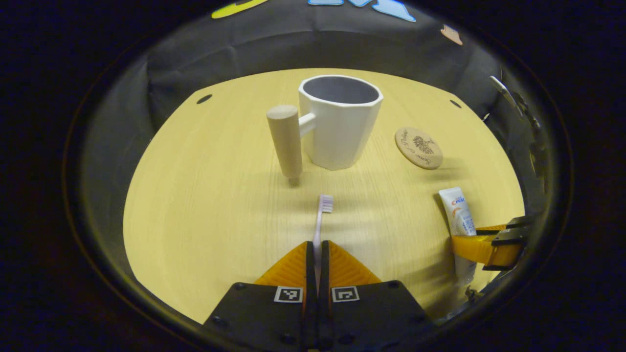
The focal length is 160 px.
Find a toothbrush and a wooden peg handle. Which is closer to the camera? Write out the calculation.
Toothbrush: pixel (324, 208), depth ~ 17.7 cm
Wooden peg handle: pixel (283, 113), depth ~ 10.4 cm
Depths: 10.4 < 17.7
Closer: wooden peg handle
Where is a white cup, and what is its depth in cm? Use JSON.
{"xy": [340, 99], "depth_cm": 17.1}
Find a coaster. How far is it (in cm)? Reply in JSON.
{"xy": [418, 147], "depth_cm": 22.0}
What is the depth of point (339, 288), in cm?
6.7
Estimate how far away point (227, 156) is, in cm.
22.9
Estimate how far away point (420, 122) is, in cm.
25.9
